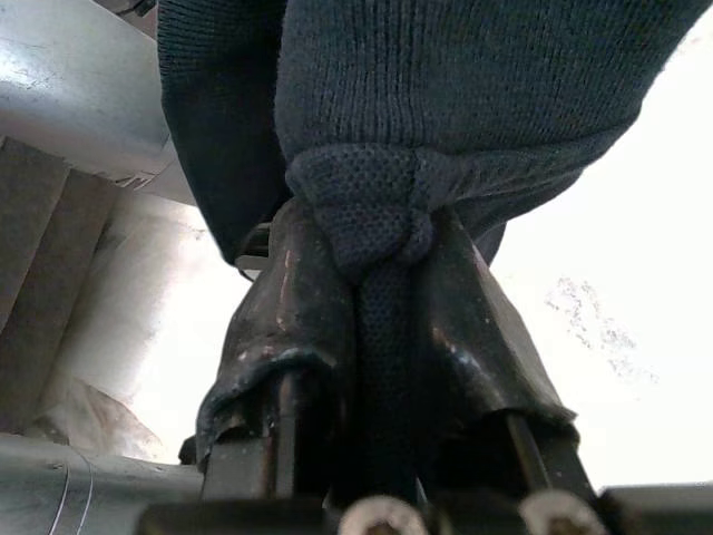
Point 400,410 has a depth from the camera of 0.065 m.
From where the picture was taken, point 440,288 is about 0.062 m away.
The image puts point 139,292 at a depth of 0.847 m.
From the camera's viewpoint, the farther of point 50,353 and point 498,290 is point 50,353.
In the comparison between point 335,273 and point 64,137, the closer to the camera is point 335,273.
